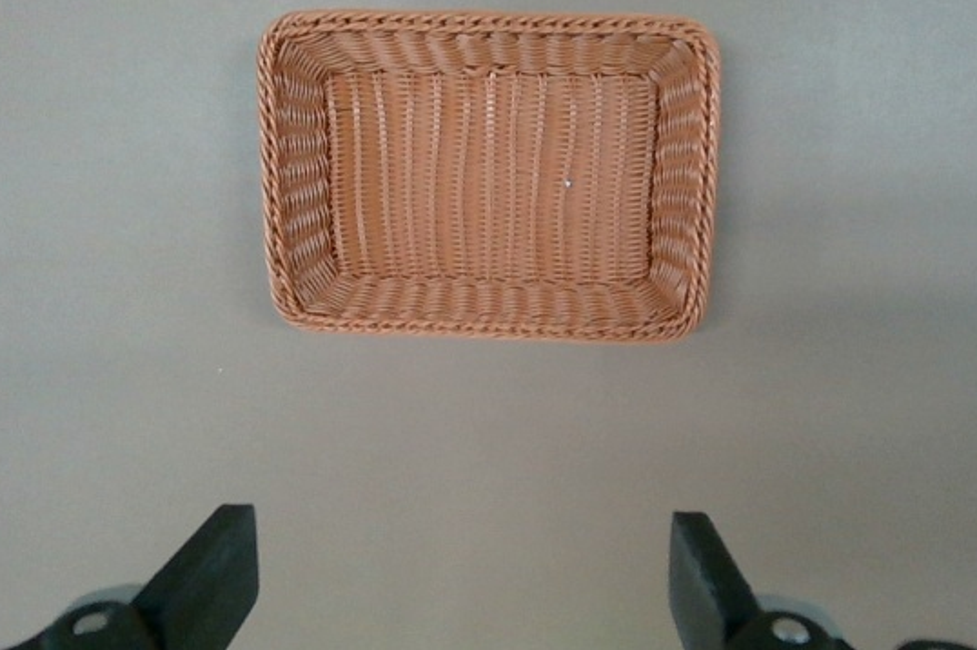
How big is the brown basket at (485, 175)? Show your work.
Actual span ~ 34.5 cm
Edges: (263, 170), (713, 180)
Span in pixels = sqrt((713 - 263)**2 + (180 - 170)**2) = 450 px
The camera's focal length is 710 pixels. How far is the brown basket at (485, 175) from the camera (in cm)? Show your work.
Depth = focal length * actual span / span in pixels = 710 * 34.5 / 450 = 54.4 cm
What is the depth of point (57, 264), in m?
0.626
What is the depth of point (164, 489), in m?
0.664
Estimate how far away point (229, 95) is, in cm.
59.1
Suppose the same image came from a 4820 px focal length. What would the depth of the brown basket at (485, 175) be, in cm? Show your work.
Depth = focal length * actual span / span in pixels = 4820 * 34.5 / 450 = 369.5 cm
